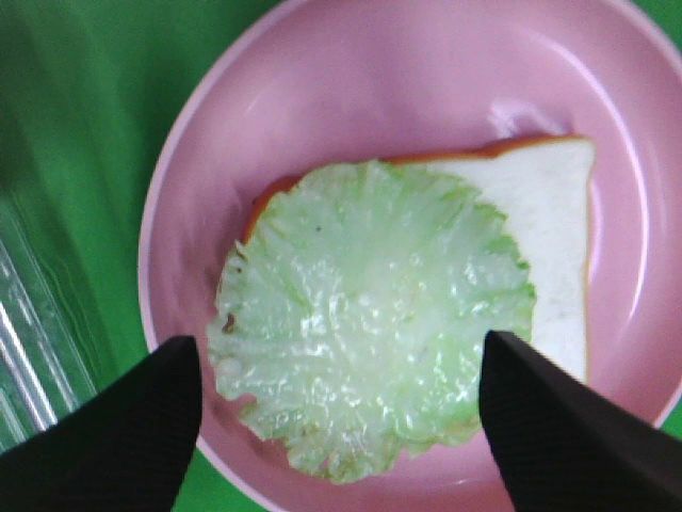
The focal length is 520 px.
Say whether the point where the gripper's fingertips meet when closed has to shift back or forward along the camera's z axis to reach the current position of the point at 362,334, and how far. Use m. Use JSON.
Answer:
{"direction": "forward", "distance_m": 0.067}

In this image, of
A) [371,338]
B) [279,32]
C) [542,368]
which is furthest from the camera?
[371,338]

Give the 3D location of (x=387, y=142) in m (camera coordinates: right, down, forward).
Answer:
(0.018, -0.034, 0.196)

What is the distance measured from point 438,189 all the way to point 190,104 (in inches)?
3.37

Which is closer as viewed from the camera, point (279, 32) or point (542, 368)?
point (542, 368)

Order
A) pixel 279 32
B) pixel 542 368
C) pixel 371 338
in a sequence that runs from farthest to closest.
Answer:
1. pixel 371 338
2. pixel 279 32
3. pixel 542 368

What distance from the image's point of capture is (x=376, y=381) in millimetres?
192

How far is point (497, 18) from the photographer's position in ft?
0.60

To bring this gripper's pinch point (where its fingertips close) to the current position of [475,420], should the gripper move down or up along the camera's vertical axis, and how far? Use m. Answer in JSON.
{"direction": "down", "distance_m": 0.040}

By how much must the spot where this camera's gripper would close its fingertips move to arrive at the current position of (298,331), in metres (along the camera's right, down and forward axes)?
(-0.014, 0.003, 0.066)

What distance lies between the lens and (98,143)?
18.8 cm

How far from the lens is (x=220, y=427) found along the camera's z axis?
0.19 meters

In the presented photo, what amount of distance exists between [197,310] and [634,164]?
17.1 cm

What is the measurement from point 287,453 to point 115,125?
135mm

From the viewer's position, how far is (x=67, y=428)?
0.262ft

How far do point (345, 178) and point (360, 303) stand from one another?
0.04m

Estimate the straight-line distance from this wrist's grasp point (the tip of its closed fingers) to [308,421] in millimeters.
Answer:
82

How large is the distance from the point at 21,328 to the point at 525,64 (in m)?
0.21

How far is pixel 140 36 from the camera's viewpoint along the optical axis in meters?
0.18

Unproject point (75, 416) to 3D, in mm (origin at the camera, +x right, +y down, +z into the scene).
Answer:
(-41, 29, 83)

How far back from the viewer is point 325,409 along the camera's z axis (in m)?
0.19

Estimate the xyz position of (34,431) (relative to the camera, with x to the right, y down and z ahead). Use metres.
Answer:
(-0.117, 0.077, 0.205)

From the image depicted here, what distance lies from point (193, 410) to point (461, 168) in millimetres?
119

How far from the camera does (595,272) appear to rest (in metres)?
0.21

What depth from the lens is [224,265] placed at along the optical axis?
19.2cm
